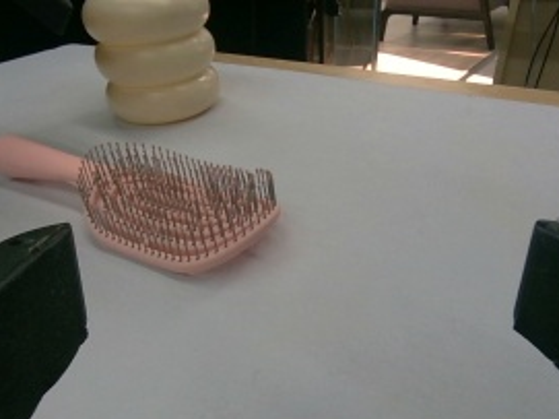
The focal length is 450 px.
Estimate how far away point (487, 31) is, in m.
3.032
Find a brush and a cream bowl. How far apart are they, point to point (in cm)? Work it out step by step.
Brush: at (172, 203), depth ≈ 25.1 cm
Cream bowl: at (153, 62), depth ≈ 35.7 cm
Difference across the image ≈ 12.9 cm
Depth difference = 35.7 - 25.1 = 10.6 cm
Straight-line distance = √(difference across the image² + depth difference²) = √(12.9² + 10.6²) = 16.7 cm
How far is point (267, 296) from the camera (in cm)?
20.7
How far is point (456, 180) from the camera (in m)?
0.273
